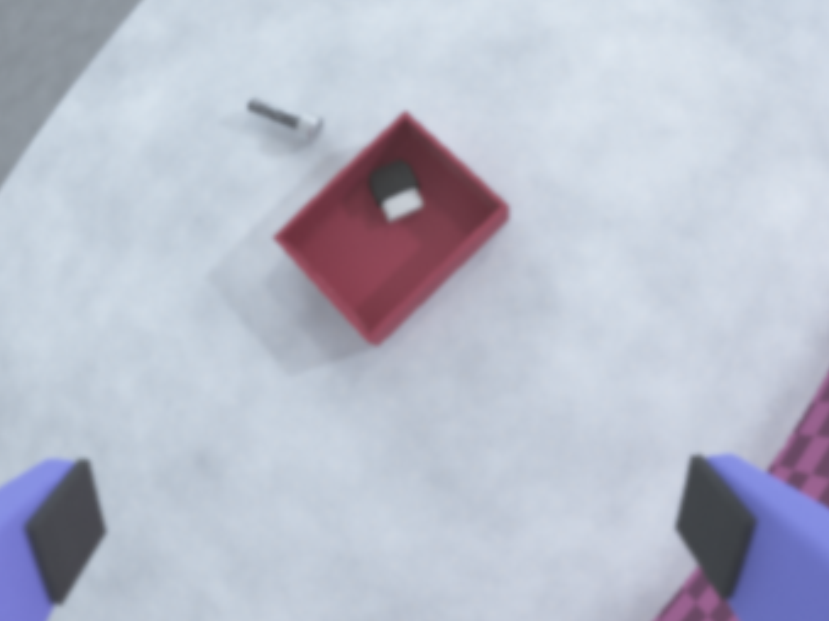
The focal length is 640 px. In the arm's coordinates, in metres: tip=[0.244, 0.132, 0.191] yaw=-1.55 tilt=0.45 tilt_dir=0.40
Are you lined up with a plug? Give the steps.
Plug: at (394, 189)
Going straight down, the gripper lands at: (473, 419)
Gap right in the image: about -0.043 m
Gap up in the image: about 0.134 m
Image right, in the arm's axes = (cos(yaw), sin(yaw)) = (cos(-1.55), sin(-1.55)) = (0.021, -1.000)
Image up, in the arm's axes = (-sin(yaw), cos(yaw)) = (1.000, 0.021)
Move = gap right * image right + gap up * image up = -0.043 * (0.021, -1.000) + 0.134 * (1.000, 0.021) = (0.133, 0.046) m
Goal = tip + move = (0.244, 0.132) + (0.133, 0.046) = (0.377, 0.178) m
Length of the move = sqrt(0.133^2 + 0.046^2) = 0.141 m
Lined up (within 0.02 m)? 0.141 >= 0.02, so no
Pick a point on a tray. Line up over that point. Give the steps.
Tray: at (397, 248)
Going straight down, the gripper lands at: (473, 419)
Gap right in the image: about -0.044 m
Gap up in the image: about 0.101 m
Image right, in the arm's axes = (cos(yaw), sin(yaw)) = (cos(-1.55), sin(-1.55)) = (0.021, -1.000)
Image up, in the arm's axes = (-sin(yaw), cos(yaw)) = (1.000, 0.021)
Move = gap right * image right + gap up * image up = -0.044 * (0.021, -1.000) + 0.101 * (1.000, 0.021) = (0.100, 0.046) m
Goal = tip + move = (0.244, 0.132) + (0.100, 0.046) = (0.344, 0.178) m
Length of the move = sqrt(0.100^2 + 0.046^2) = 0.110 m
Lined up before the move (within 0.02 m)? 0.110 >= 0.02, so no
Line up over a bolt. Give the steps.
Bolt: at (287, 118)
Going straight down, the gripper lands at: (473, 419)
Gap right in the image: about -0.113 m
Gap up in the image: about 0.186 m
Image right, in the arm's axes = (cos(yaw), sin(yaw)) = (cos(-1.55), sin(-1.55)) = (0.021, -1.000)
Image up, in the arm's axes = (-sin(yaw), cos(yaw)) = (1.000, 0.021)
Move = gap right * image right + gap up * image up = -0.113 * (0.021, -1.000) + 0.186 * (1.000, 0.021) = (0.184, 0.117) m
Goal = tip + move = (0.244, 0.132) + (0.184, 0.117) = (0.428, 0.249) m
Length of the move = sqrt(0.184^2 + 0.117^2) = 0.218 m
Lined up before the move (within 0.02 m)? 0.218 >= 0.02, so no
